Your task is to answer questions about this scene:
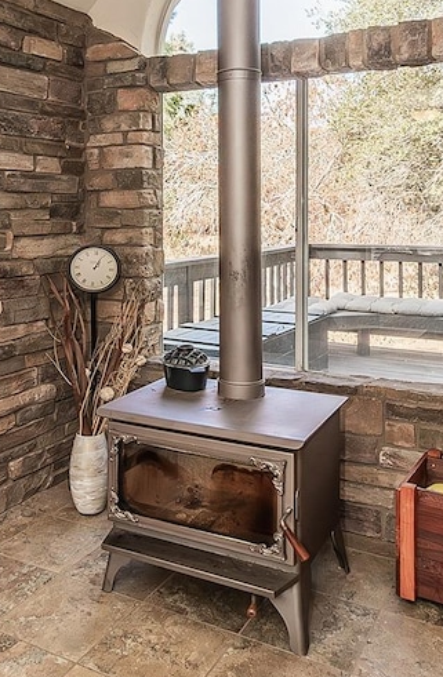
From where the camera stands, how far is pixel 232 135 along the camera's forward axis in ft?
7.99

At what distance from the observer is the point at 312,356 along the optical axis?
3.20 meters

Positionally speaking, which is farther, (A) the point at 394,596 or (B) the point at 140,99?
(B) the point at 140,99

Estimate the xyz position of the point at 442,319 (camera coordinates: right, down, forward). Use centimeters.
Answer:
(96, -10, 290)

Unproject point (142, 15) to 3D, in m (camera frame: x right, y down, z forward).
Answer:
(-0.41, -1.68, 3.20)

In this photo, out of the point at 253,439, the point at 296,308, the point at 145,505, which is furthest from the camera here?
the point at 296,308

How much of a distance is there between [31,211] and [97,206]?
0.42 metres

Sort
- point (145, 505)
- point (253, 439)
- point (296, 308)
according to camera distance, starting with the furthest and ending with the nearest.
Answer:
1. point (296, 308)
2. point (145, 505)
3. point (253, 439)

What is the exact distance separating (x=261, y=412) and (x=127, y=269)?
4.54 feet

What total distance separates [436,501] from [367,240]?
114 centimetres

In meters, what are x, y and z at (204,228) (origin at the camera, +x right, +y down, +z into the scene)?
(-0.09, -0.60, 3.50)

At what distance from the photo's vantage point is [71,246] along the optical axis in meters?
3.52

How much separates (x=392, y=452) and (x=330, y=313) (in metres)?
0.67

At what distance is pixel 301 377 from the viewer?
307 centimetres

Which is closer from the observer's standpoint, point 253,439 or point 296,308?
point 253,439

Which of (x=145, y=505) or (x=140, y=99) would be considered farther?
(x=140, y=99)

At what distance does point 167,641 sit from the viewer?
2.45m

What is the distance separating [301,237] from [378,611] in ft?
5.08

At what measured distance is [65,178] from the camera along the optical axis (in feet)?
11.2

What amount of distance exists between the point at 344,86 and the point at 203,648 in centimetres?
231

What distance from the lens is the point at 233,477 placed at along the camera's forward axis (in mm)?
2457

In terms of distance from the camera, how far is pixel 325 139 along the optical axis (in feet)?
9.75

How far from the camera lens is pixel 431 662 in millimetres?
2348
